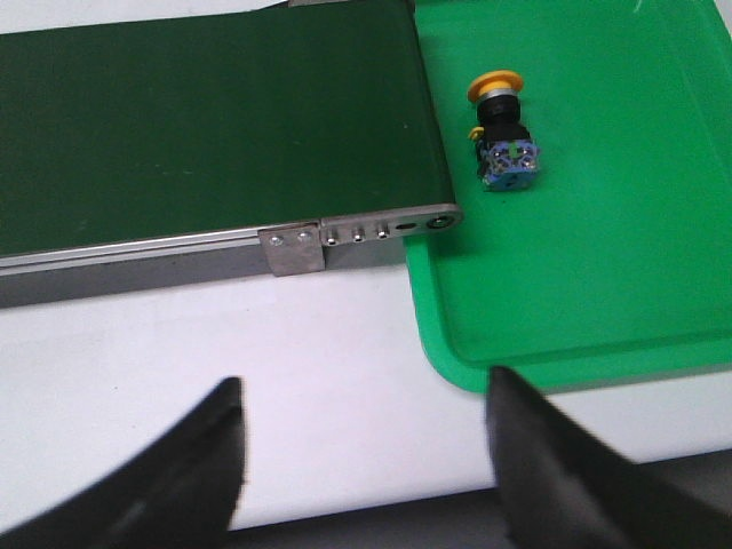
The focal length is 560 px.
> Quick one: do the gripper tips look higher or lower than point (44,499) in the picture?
higher
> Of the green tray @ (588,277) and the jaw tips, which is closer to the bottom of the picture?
the jaw tips
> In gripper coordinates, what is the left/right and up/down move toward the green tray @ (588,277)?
6 inches to the right, 3 inches down
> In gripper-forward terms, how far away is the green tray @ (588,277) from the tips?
~10 inches
